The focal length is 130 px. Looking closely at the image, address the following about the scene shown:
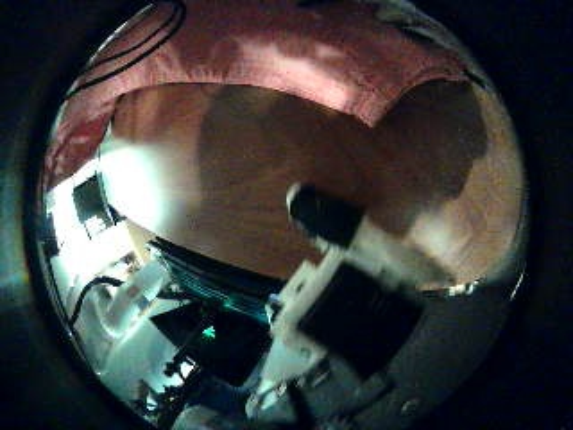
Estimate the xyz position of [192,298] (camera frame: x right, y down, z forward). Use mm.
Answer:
(-312, 305, 366)

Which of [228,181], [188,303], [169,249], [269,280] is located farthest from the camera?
[188,303]

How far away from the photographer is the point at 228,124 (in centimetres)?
6.4

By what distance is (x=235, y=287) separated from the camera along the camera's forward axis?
0.762 ft

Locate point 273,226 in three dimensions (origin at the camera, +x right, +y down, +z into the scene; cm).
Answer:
(-0.5, 0.9, 8.0)

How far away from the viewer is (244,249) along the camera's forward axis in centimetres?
9.6

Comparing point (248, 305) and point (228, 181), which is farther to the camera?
point (248, 305)

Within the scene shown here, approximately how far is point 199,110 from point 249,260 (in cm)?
11.2

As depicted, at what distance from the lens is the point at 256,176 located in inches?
2.79

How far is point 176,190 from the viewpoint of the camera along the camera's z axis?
96 mm

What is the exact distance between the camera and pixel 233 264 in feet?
0.356

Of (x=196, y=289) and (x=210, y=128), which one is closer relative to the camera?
(x=210, y=128)

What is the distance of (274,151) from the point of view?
63 millimetres

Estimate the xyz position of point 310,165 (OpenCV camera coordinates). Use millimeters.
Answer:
(14, -21, 61)

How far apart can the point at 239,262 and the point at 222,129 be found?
0.097m

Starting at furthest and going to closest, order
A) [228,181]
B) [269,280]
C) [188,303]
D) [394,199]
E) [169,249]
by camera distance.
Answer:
[188,303]
[169,249]
[269,280]
[228,181]
[394,199]

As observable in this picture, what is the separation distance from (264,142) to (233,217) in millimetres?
51

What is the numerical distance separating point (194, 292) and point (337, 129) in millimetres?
508

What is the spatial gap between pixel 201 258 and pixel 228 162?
11.48 inches

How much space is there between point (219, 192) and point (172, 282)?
0.476m

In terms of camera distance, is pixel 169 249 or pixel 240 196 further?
pixel 169 249

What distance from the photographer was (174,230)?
122mm

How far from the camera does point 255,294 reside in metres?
0.222
